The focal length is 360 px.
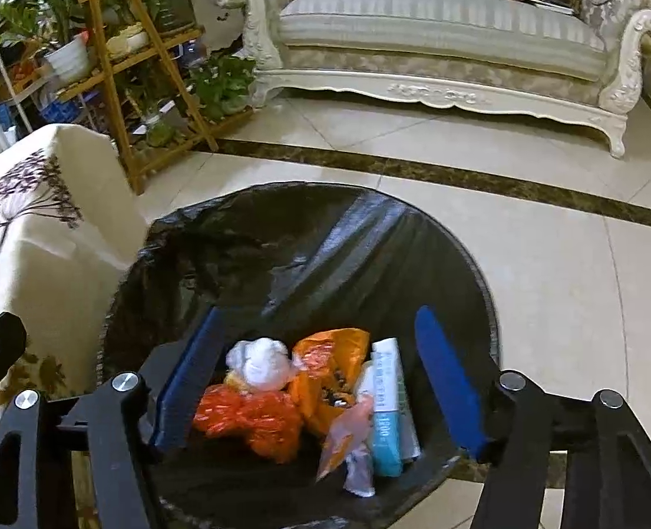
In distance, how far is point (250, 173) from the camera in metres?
1.222

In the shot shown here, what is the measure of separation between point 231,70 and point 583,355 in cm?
146.9

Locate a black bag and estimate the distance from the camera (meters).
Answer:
(296, 216), 0.310 meters

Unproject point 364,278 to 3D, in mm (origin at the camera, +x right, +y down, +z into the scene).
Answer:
(30, 11, 279)

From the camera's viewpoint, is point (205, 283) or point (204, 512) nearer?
point (204, 512)

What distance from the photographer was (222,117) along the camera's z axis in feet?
4.243

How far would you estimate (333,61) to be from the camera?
125.6 centimetres

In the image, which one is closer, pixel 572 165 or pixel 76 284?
pixel 76 284

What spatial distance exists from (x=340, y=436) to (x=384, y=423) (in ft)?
0.101

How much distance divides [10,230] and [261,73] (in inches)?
56.32

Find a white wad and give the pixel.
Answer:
[261,360]

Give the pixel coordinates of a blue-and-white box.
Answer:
[393,404]

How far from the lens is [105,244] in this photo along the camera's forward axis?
316 millimetres

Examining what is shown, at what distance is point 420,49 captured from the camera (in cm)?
108.1

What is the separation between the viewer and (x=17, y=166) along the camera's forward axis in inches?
10.28

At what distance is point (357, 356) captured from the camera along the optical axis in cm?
26.9

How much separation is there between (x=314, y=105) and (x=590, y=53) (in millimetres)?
1153

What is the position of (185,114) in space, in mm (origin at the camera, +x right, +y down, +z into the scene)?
(-545, -566, 1243)

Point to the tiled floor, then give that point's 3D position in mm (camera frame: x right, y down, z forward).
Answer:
(585,263), at (724, 22, 829)

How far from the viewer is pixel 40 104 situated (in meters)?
0.975

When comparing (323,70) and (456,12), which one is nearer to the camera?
(456,12)
